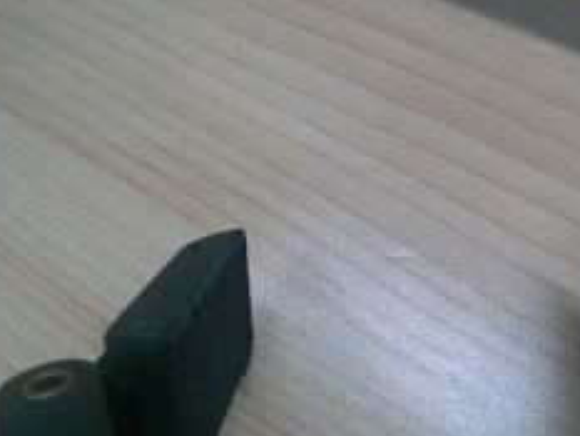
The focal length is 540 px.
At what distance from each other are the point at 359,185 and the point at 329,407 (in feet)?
0.164

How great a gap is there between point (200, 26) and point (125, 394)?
0.391 feet

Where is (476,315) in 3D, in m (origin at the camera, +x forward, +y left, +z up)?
(0.104, -0.038, -0.020)

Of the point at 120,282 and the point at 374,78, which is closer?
the point at 120,282

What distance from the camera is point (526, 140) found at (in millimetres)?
124

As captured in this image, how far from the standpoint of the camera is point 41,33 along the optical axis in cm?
16.6

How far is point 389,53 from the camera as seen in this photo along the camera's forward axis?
0.145 metres

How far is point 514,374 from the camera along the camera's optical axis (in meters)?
0.097

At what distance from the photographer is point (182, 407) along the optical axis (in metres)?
0.068

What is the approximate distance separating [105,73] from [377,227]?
0.087 meters

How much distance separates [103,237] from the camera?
0.417 ft

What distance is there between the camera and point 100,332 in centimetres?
11.6

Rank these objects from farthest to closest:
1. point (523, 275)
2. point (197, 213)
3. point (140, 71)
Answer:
point (140, 71)
point (197, 213)
point (523, 275)

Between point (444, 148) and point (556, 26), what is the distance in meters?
0.054

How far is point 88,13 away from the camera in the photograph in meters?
0.168

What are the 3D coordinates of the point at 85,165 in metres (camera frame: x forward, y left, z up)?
(0.139, 0.048, 0.012)

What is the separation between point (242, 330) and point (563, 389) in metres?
0.060

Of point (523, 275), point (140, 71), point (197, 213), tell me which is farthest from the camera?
point (140, 71)

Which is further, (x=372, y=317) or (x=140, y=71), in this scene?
(x=140, y=71)

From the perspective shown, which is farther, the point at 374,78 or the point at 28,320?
the point at 374,78

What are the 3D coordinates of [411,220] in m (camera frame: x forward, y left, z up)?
(0.118, -0.027, -0.001)

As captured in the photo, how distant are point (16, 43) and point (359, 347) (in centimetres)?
13.0

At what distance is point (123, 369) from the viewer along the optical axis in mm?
67
